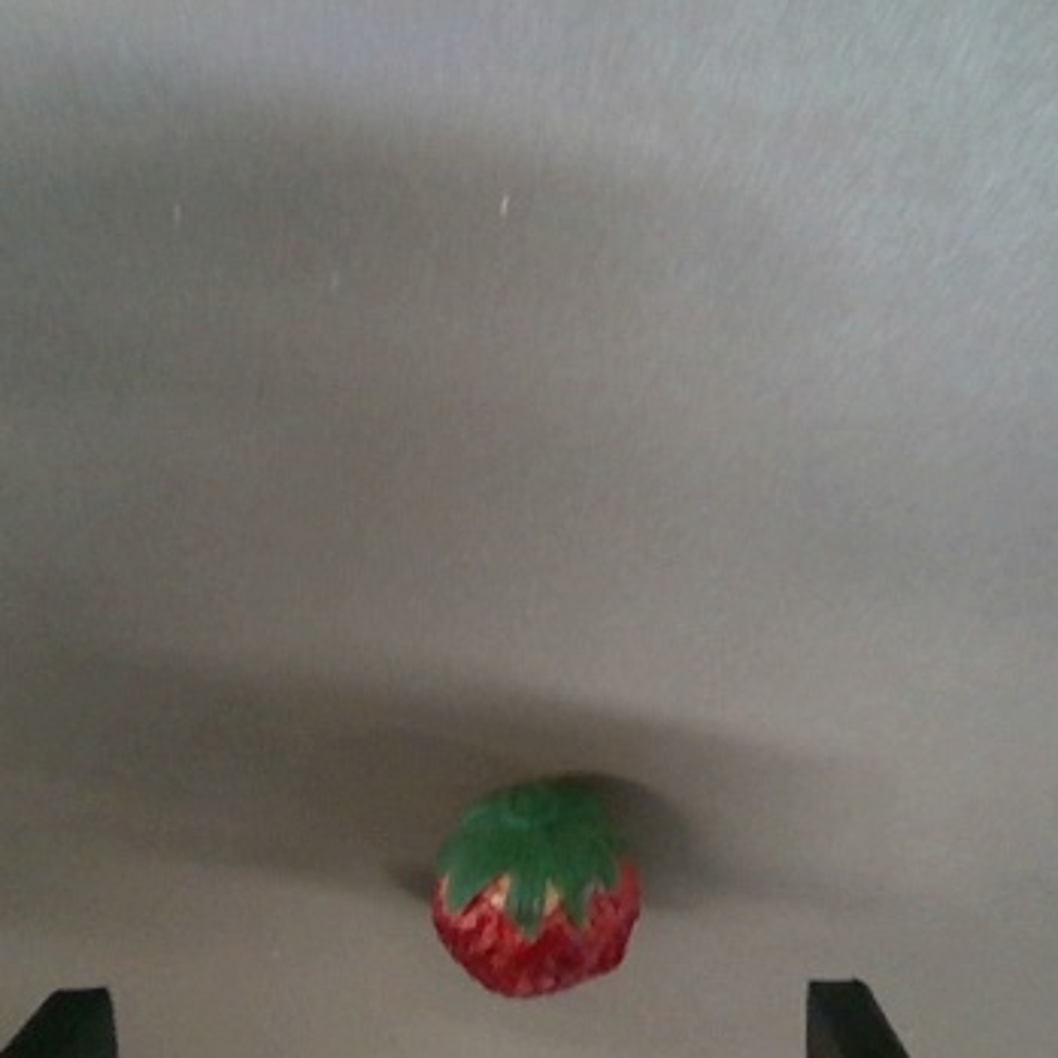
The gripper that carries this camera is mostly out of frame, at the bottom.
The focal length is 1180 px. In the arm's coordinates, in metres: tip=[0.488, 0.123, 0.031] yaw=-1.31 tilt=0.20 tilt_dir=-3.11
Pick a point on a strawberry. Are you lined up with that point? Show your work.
Strawberry: pixel (538, 895)
Where the gripper would land: (470, 961)
Error right in the picture ≈ 0.010 m
Error up in the picture ≈ 0.010 m
Picture right, in the arm's axes = (cos(yaw), sin(yaw)) = (cos(-1.31), sin(-1.31)) = (0.258, -0.966)
Picture up, in the arm's axes = (-sin(yaw), cos(yaw)) = (0.966, 0.258)
Move = error right * picture right + error up * picture up = 0.010 * (0.258, -0.966) + 0.010 * (0.966, 0.258) = (0.012, -0.007) m
Goal = tip + move = (0.488, 0.123) + (0.012, -0.007) = (0.500, 0.116) m
Distance to move = sqrt(0.012^2 + (-0.007)^2) = 0.014 m
Lined up (within 0.02 m)? 0.014 < 0.02, so yes
